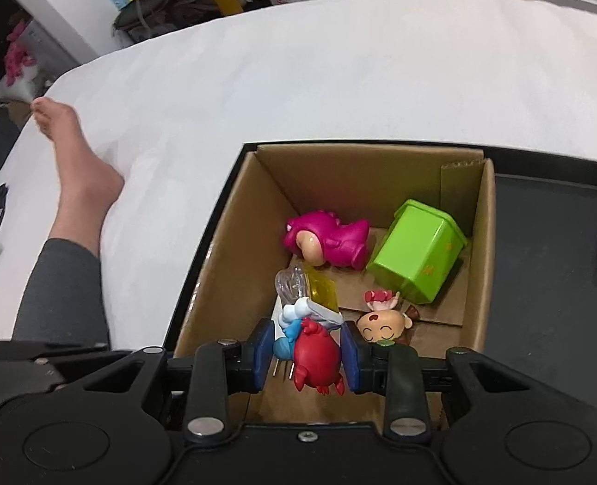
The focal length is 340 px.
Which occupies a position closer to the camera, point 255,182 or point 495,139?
point 255,182

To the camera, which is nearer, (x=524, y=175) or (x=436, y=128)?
(x=524, y=175)

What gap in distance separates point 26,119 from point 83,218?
2261mm

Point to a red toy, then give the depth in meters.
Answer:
[315,356], 0.120 meters

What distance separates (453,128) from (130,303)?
15.64 inches

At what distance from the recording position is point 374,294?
22.7 centimetres

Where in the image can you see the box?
(481, 236)

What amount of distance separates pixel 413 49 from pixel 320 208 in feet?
0.884

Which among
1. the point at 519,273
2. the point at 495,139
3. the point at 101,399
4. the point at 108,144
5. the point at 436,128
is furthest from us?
the point at 108,144

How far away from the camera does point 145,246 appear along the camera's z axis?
1.280 ft

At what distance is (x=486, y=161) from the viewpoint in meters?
0.163

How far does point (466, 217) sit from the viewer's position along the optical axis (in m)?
0.215

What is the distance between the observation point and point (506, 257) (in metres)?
0.232

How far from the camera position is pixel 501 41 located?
0.323 m

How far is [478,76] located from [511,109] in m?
0.060

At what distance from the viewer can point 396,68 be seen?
1.192 ft

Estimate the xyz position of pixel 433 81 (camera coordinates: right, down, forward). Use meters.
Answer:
(0.149, -0.181, 0.335)

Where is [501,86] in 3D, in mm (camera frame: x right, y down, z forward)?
(218, -170, 299)

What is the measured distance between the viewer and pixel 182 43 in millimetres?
633
